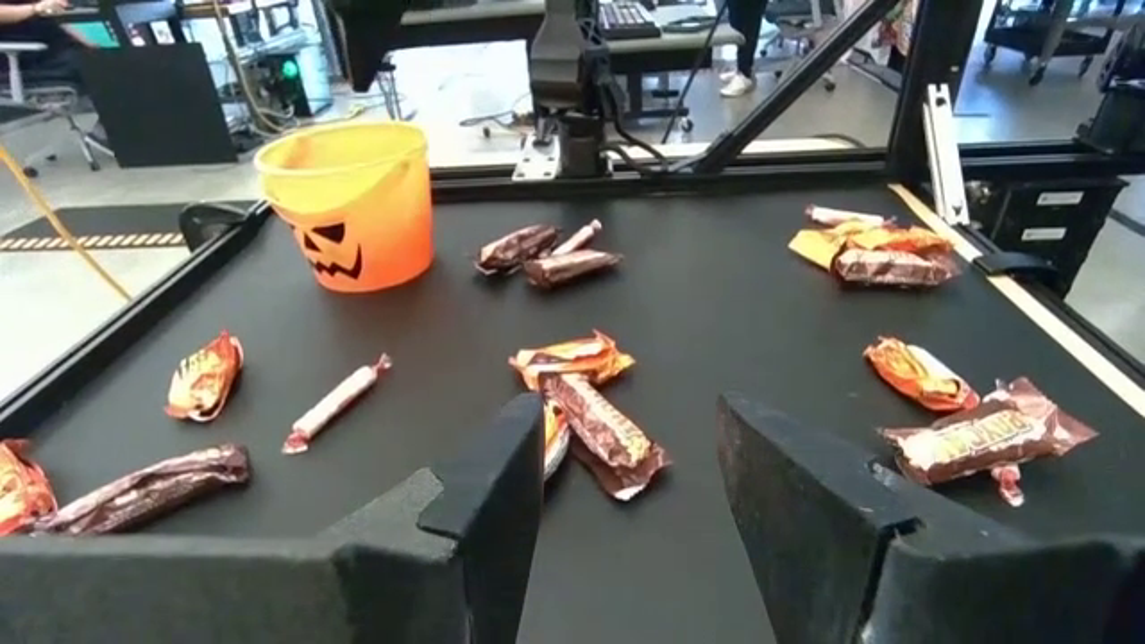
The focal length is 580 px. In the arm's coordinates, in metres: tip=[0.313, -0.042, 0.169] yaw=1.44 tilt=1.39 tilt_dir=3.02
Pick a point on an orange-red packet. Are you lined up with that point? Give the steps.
Orange-red packet: pixel (904, 364)
Going straight down, the gripper lands: below the picture
Error right in the picture ~ 0.192 m
Error up in the picture ~ 0.221 m
Picture right, in the arm's axes = (cos(yaw), sin(yaw)) = (cos(1.44), sin(1.44)) = (0.130, 0.991)
Picture up, in the arm's axes = (-sin(yaw), cos(yaw)) = (-0.991, 0.130)
Move = error right * picture right + error up * picture up = 0.192 * (0.130, 0.991) + 0.221 * (-0.991, 0.130) = (-0.194, 0.219) m
Target = tip + move = (0.313, -0.042) + (-0.194, 0.219) = (0.119, 0.177) m
Length of the move = sqrt((-0.194)**2 + 0.219**2) = 0.293 m
Lined up (within 0.02 m)? 0.293 >= 0.02, so no
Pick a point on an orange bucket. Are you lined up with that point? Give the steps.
Orange bucket: pixel (344, 170)
Going straight down, the gripper lands: below the picture
Error right in the picture ~ -0.191 m
Error up in the picture ~ 0.356 m
Picture right, in the arm's axes = (cos(yaw), sin(yaw)) = (cos(1.44), sin(1.44)) = (0.130, 0.991)
Picture up, in the arm's axes = (-sin(yaw), cos(yaw)) = (-0.991, 0.130)
Move = error right * picture right + error up * picture up = -0.191 * (0.130, 0.991) + 0.356 * (-0.991, 0.130) = (-0.378, -0.143) m
Target = tip + move = (0.313, -0.042) + (-0.378, -0.143) = (-0.065, -0.185) m
Length of the move = sqrt((-0.378)**2 + (-0.143)**2) = 0.404 m
Lined up (within 0.02 m)? 0.404 >= 0.02, so no
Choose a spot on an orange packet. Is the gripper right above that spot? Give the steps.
Orange packet: pixel (591, 356)
Going straight down, the gripper lands: below the picture
Error right in the picture ~ -0.008 m
Error up in the picture ~ 0.238 m
Picture right, in the arm's axes = (cos(yaw), sin(yaw)) = (cos(1.44), sin(1.44)) = (0.130, 0.991)
Picture up, in the arm's axes = (-sin(yaw), cos(yaw)) = (-0.991, 0.130)
Move = error right * picture right + error up * picture up = -0.008 * (0.130, 0.991) + 0.238 * (-0.991, 0.130) = (-0.237, 0.023) m
Target = tip + move = (0.313, -0.042) + (-0.237, 0.023) = (0.076, -0.019) m
Length of the move = sqrt((-0.237)**2 + 0.023**2) = 0.238 m
Lined up (within 0.02 m)? 0.238 >= 0.02, so no
